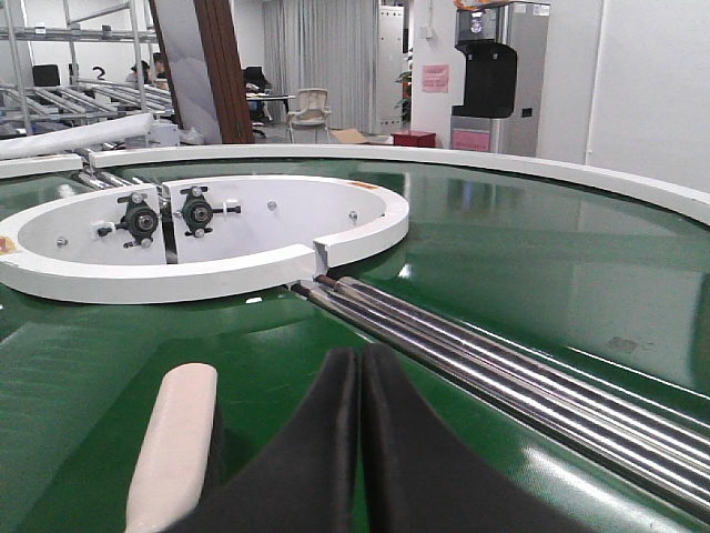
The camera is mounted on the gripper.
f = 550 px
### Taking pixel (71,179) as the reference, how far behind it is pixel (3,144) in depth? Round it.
34 centimetres

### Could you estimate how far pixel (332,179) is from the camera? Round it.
114 centimetres

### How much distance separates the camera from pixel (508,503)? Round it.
6 centimetres

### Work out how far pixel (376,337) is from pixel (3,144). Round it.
167 centimetres

